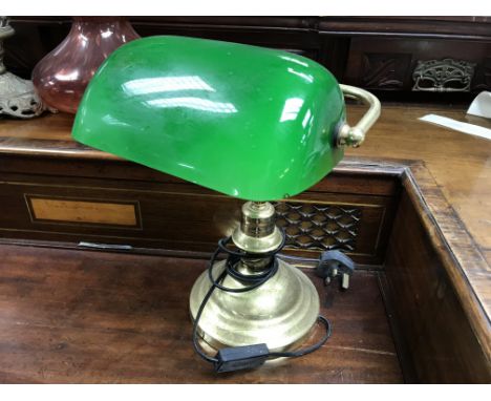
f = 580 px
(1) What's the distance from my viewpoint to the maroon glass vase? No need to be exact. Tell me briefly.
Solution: 32 inches, roughly.
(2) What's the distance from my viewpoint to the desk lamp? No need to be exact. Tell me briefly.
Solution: 20 inches, roughly.
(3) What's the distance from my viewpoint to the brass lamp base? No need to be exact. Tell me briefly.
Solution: 28 inches, roughly.
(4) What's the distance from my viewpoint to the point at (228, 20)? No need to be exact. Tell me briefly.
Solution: 37 inches, roughly.
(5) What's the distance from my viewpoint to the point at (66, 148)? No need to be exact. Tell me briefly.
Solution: 31 inches, roughly.
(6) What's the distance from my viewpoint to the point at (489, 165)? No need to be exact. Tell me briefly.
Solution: 31 inches, roughly.
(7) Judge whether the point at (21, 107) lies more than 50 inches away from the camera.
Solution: No.
